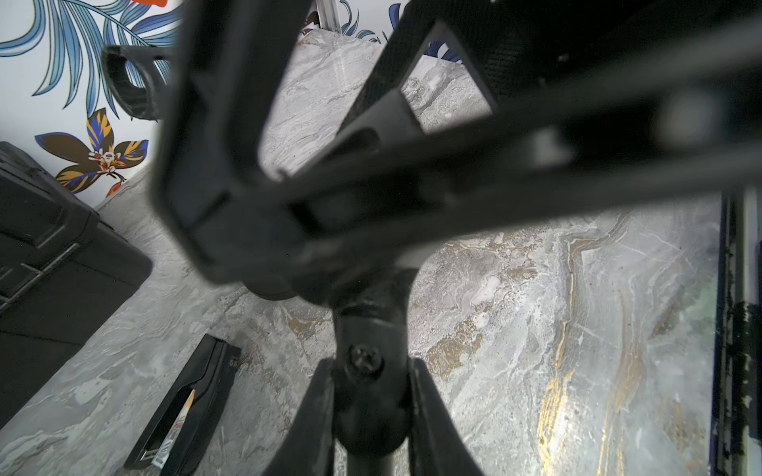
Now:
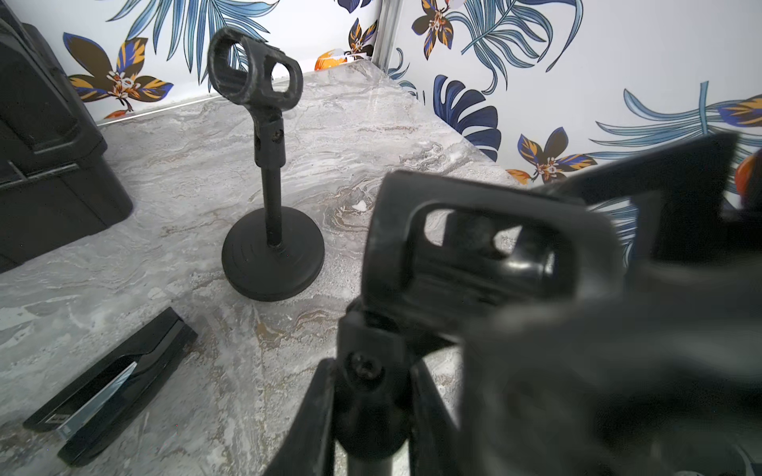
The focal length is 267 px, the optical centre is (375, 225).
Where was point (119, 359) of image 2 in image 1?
[179, 392]
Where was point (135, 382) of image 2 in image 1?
[198, 405]
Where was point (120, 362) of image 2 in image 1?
[181, 393]
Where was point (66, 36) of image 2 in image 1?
[37, 138]
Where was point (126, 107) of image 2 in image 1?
[119, 179]
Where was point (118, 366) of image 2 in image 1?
[181, 397]
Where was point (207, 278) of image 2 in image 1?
[233, 297]
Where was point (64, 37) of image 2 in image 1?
[37, 140]
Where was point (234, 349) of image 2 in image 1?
[277, 349]
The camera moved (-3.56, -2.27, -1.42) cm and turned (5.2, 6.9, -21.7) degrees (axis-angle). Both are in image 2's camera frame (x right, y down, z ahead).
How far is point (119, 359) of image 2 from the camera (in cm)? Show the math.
Match in image 1: (179, 392)
Lens distortion: small, but non-square pixels can throw off triangulation
Depth by eye: about 21.5 cm
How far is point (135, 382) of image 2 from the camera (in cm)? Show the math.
Match in image 1: (198, 405)
Lens distortion: small, but non-square pixels can throw off triangulation
Depth by eye: about 21.0 cm
